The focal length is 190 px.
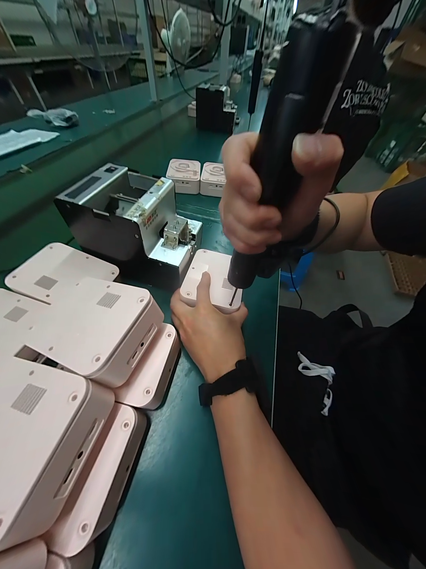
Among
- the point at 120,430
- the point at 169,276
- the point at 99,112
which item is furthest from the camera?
the point at 99,112

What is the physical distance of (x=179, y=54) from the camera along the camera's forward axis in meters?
1.85

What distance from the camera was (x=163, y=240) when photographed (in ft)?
1.06

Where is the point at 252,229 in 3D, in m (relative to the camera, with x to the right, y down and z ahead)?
(0.033, -0.045, 0.155)

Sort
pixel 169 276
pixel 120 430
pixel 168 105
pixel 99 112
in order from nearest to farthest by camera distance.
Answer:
1. pixel 120 430
2. pixel 169 276
3. pixel 99 112
4. pixel 168 105

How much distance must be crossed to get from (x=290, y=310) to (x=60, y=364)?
1.639 feet

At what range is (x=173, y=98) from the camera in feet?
4.36

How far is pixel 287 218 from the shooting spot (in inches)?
6.81

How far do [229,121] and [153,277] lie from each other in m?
0.94

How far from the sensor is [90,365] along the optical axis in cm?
16.6

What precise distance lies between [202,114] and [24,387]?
3.632 ft

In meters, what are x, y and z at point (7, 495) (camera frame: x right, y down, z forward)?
(-0.133, 0.136, 0.121)

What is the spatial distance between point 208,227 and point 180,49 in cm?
252.9

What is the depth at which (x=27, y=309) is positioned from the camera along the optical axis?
25.4 cm

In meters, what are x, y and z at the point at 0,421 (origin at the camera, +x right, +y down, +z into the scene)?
(-0.169, 0.109, 0.150)

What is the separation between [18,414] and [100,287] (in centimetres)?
13.3

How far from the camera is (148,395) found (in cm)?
20.8

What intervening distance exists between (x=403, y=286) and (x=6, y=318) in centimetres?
183.8

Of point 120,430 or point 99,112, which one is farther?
point 99,112

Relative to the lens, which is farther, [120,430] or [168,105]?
[168,105]

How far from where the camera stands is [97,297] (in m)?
0.23

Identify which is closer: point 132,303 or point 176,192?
point 132,303

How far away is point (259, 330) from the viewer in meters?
0.35
